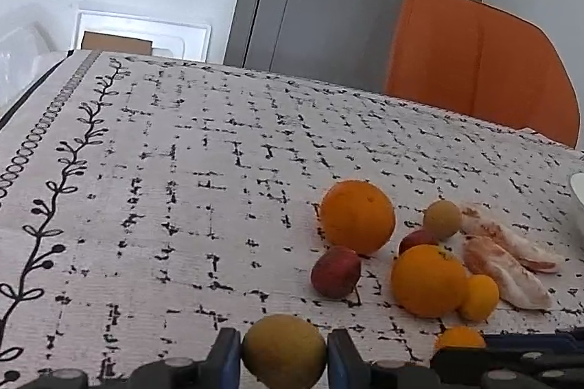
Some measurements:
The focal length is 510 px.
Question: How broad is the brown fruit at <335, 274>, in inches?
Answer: 0.9 in

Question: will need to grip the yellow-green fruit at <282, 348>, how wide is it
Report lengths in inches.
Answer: 0.9 in

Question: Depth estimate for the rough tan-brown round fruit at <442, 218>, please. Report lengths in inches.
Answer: 12.6 in

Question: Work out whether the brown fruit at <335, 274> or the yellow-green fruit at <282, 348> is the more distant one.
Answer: The brown fruit

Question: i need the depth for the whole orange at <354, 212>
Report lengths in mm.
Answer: 272 mm

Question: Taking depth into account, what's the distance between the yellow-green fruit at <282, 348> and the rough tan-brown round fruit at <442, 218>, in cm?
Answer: 21.2 cm

